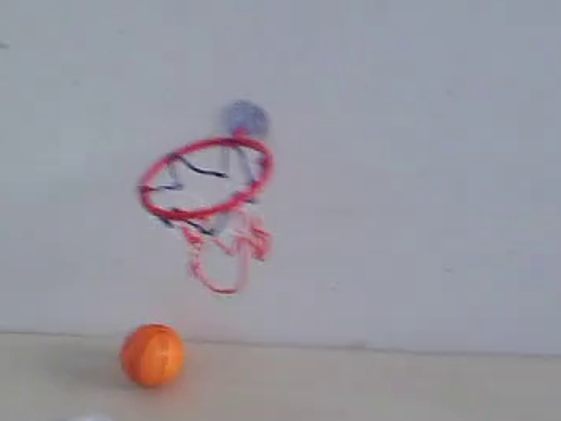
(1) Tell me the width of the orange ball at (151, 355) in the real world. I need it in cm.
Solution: I'd put it at 6.0 cm.
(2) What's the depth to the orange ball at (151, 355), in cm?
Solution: I'd say 71.8 cm.
